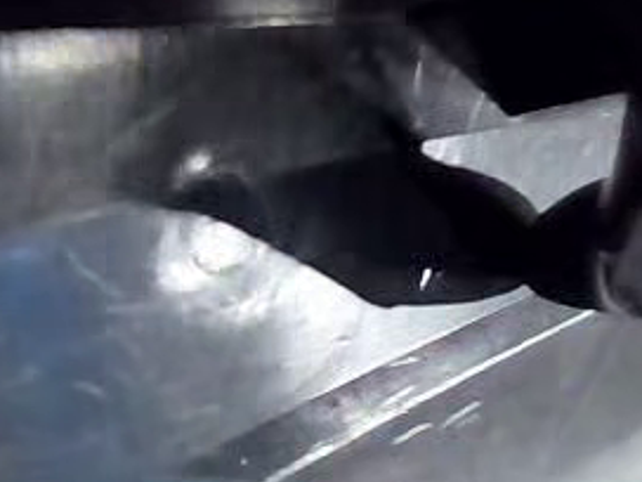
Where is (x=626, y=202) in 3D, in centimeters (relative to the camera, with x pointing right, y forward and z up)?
(3.1, 7.9, 0.4)

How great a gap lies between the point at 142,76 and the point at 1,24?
0.050 ft

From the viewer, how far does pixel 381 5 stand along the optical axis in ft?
0.34

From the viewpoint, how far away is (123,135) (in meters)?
0.08

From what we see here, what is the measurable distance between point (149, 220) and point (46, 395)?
0.02 metres

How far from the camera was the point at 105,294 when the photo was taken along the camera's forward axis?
0.257ft

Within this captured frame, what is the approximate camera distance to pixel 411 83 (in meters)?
0.10

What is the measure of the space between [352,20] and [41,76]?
40mm

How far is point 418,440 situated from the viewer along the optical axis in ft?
0.34

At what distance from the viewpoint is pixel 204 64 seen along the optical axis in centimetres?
8.8

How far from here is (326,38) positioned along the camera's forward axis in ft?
0.32

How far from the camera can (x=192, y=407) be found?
8.3 centimetres

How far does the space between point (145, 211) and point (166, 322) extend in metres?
0.01

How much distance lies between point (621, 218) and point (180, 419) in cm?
5.3

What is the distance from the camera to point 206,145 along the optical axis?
0.09 m

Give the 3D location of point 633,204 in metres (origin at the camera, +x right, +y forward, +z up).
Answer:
(0.031, 0.078, 0.003)

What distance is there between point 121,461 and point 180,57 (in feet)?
0.15

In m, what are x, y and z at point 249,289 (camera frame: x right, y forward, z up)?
(-0.009, 0.089, -0.006)
